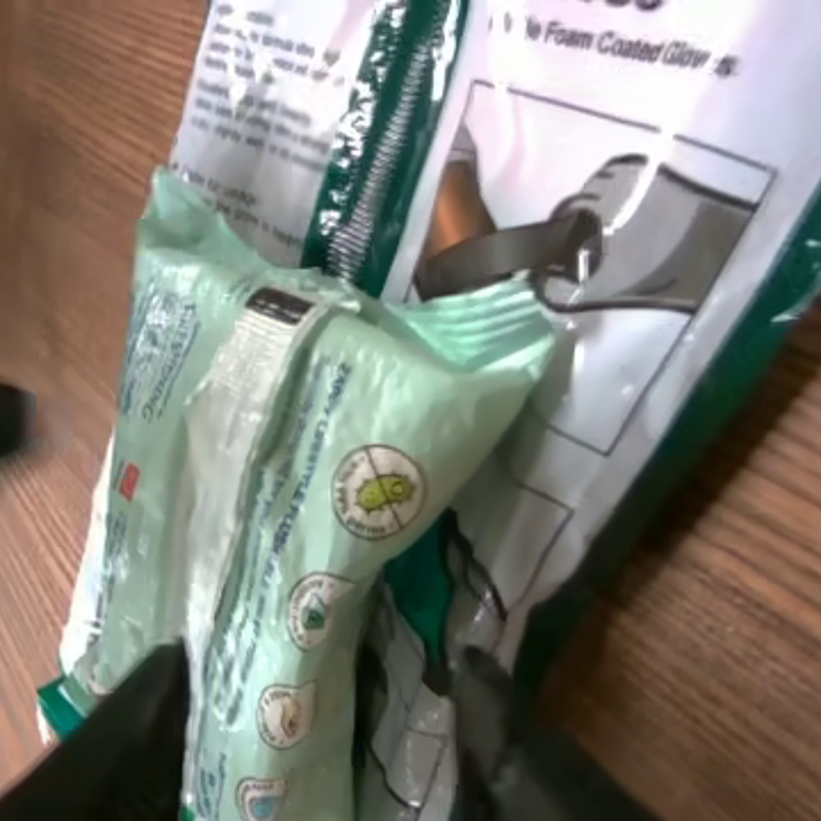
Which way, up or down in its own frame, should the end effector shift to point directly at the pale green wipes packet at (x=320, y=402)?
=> Up.
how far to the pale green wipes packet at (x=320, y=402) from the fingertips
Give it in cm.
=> 3.8 centimeters.
